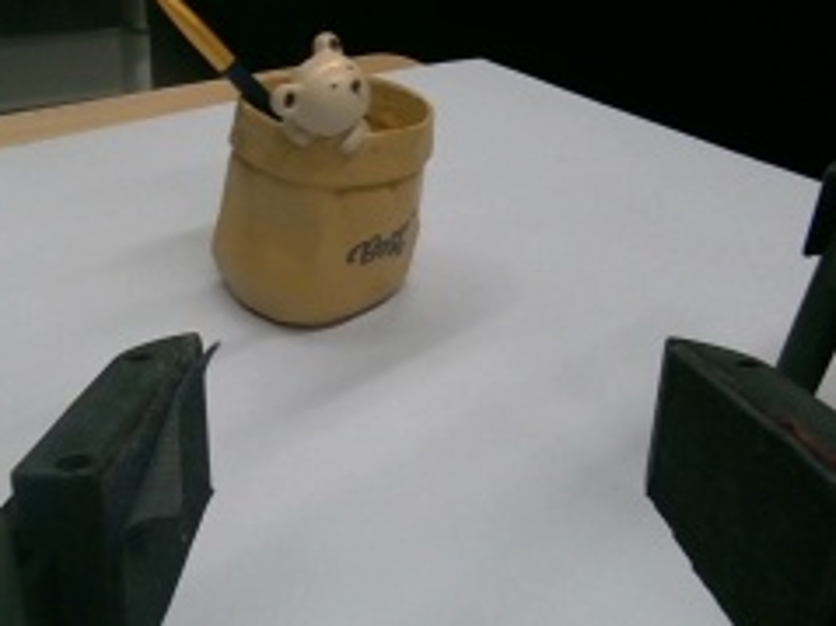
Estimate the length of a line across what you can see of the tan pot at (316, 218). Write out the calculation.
True size ≈ 7.5 cm
Edge pixels: (225, 184), (419, 215)
Size in the image = √((419 − 225)² + (215 − 184)²) = 196 px
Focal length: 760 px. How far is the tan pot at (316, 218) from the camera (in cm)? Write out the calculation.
Distance from the camera = focal length × true size / size in the image = 760 × 7.5 / 196 = 29.1 cm
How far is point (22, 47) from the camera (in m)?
1.573
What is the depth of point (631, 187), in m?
0.449
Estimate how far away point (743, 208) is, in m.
0.441
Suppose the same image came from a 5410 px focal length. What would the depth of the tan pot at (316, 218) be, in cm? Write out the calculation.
Distance from the camera = focal length × true size / size in the image = 5410 × 7.5 / 196 = 207.0 cm
